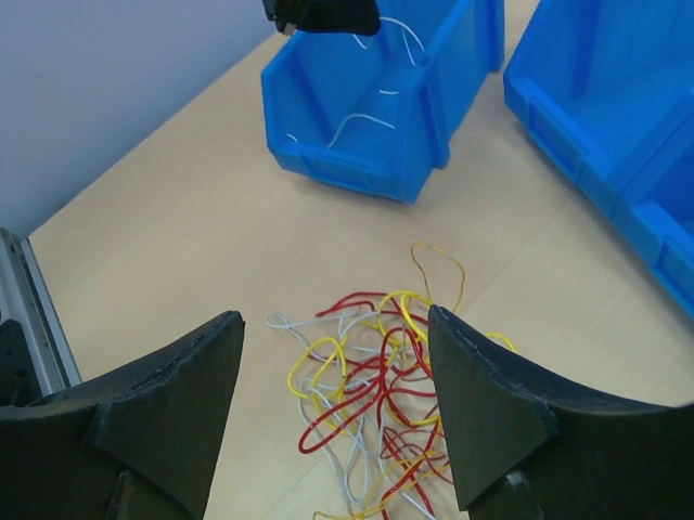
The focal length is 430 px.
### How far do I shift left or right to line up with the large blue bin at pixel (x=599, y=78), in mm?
Right 223 mm

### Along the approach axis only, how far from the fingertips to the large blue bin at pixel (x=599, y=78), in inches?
10.9 in

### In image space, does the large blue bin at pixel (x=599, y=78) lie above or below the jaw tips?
Above

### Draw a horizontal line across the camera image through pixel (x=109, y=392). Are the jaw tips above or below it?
Above

